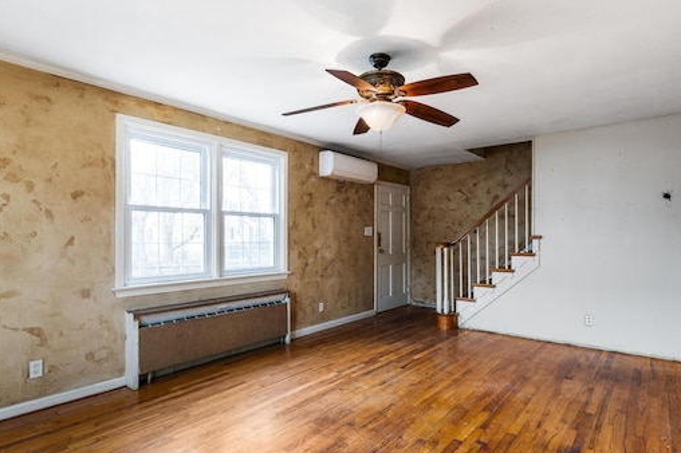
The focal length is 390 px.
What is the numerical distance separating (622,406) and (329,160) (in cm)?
391

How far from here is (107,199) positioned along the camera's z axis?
10.9ft

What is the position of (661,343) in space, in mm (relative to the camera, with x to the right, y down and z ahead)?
(3356, 1224, 3836)

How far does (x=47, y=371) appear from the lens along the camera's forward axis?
2.99 metres

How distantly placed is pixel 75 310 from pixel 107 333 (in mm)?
320

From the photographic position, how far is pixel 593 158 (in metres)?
4.29

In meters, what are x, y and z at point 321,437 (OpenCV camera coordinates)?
(-0.12, 1.34, 2.45)

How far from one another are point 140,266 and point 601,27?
3.93m

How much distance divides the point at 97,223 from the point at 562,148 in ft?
16.1

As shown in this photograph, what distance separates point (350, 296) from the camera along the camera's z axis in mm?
5711

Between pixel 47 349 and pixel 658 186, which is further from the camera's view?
pixel 658 186

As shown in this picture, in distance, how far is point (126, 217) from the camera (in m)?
3.45

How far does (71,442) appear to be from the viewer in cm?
250

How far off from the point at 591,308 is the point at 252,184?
4143 mm

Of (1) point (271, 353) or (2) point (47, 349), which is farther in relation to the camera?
(1) point (271, 353)

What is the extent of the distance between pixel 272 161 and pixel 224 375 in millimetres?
2435

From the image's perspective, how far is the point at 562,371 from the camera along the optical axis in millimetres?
3519

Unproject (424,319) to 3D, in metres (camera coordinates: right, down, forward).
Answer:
(1.29, 1.42, 5.81)

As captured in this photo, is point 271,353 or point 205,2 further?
point 271,353

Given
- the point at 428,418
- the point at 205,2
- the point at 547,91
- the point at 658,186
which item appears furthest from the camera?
the point at 658,186

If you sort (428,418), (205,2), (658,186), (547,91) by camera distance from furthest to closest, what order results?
(658,186)
(547,91)
(428,418)
(205,2)

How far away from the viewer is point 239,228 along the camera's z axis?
438 cm

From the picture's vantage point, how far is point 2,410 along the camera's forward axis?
9.18 feet
